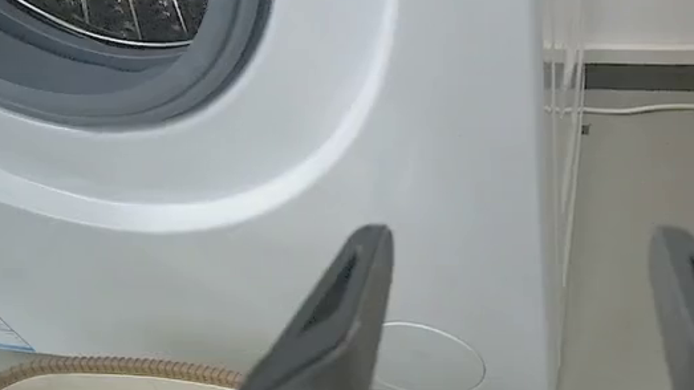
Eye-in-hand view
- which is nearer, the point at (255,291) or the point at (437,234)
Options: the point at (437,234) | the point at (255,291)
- the point at (437,234)
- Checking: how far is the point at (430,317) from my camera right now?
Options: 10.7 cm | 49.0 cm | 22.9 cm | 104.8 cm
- 49.0 cm
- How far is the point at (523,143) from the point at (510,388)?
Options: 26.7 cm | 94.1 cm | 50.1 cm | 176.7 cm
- 26.7 cm
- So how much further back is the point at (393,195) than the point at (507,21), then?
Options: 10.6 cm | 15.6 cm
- 10.6 cm
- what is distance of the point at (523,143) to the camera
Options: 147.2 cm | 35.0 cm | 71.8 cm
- 35.0 cm
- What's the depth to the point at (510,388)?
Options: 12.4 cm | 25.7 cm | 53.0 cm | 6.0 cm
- 53.0 cm
